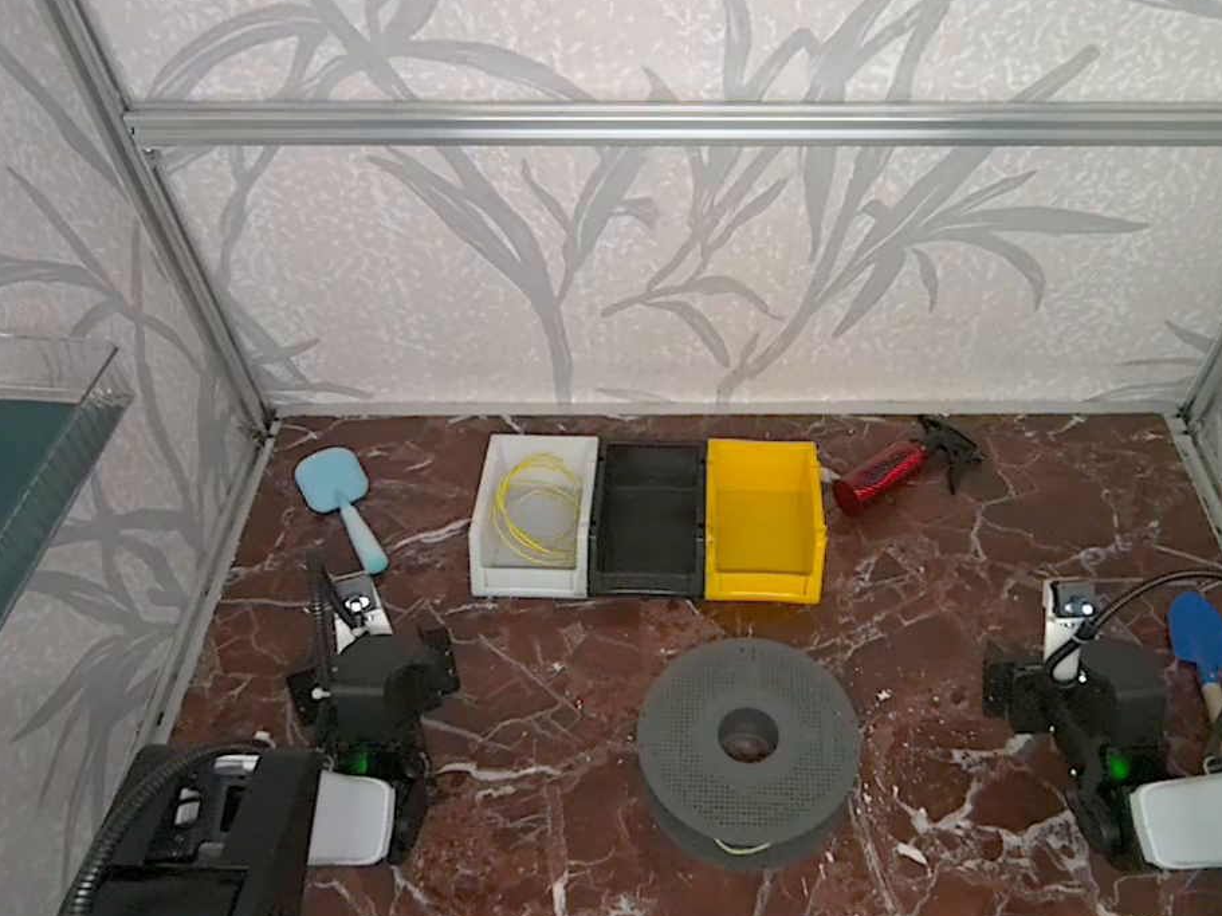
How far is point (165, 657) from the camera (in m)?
1.072
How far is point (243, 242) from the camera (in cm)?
108.6
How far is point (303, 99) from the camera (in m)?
0.962
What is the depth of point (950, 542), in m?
1.119
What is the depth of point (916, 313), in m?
1.179
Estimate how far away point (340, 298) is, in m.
1.145
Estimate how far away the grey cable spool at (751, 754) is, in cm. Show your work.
Edge pixels: (751, 636), (751, 872)
True span ~ 21.1 cm
Span in pixels = 872 - 636 = 236 px
Focal length ~ 990 px
Depth = focal length * true span / span in pixels = 990 * 21.1 / 236 = 88.5 cm
